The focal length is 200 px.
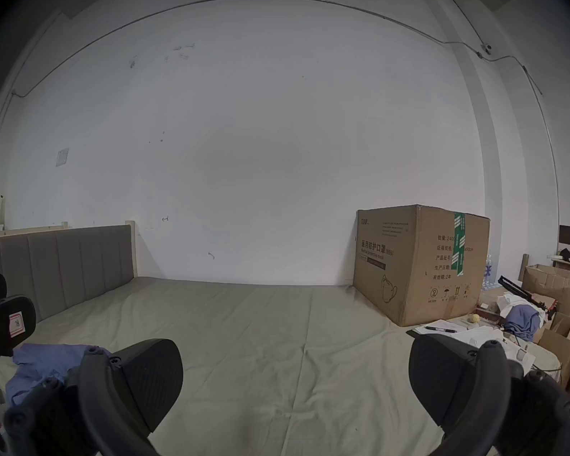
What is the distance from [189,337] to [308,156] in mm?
1146

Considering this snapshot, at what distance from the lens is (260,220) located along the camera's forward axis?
123.4 centimetres

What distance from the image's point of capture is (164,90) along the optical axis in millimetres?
1173

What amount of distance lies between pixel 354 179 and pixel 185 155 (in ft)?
3.64

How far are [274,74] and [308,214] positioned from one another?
3.417ft

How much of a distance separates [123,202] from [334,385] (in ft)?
5.31

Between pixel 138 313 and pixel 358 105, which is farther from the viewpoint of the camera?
pixel 358 105

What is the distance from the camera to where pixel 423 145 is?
123.8 centimetres

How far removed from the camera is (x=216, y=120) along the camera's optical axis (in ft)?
3.94

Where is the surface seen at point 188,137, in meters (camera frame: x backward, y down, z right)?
(-1.195, -0.614, -0.647)

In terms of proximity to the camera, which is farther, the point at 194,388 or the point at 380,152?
the point at 380,152

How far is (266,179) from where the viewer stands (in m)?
1.23

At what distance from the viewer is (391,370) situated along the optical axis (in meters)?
0.42

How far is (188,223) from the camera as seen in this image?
121.3cm

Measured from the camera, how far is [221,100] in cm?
119.6

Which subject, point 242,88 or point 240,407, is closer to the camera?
point 240,407

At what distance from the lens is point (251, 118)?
1.21m

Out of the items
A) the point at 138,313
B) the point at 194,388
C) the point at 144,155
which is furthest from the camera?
the point at 144,155

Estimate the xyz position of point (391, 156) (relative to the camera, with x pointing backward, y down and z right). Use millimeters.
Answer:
(-1239, -505, 724)

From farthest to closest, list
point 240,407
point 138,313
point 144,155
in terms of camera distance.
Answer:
point 144,155
point 138,313
point 240,407

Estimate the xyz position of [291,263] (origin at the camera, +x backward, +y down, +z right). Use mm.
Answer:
(-1248, 219, 38)

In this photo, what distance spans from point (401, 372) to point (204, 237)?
1208mm

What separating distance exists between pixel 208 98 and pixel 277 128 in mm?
549
